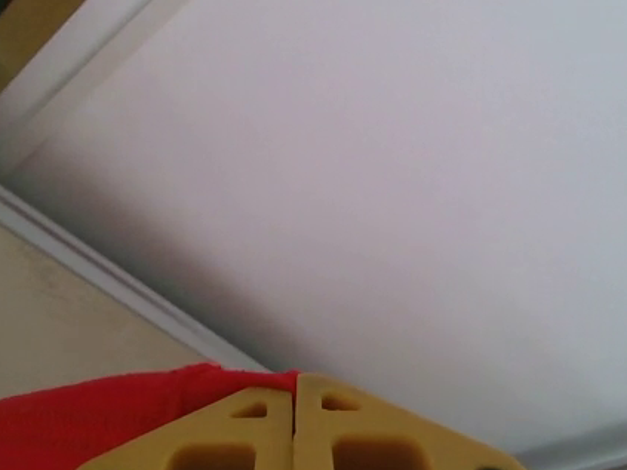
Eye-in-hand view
<question>Distance of the point at (168, 24) from the lens?
A: 525 millimeters
B: 306 millimeters</question>
<answer>A</answer>
<question>depth of the point at (245, 233)
A: 335 millimeters
B: 701 millimeters</question>
<answer>B</answer>
<question>is the point at (280, 199) closer than 350 millimeters to the camera
A: No
B: Yes</question>
<answer>A</answer>
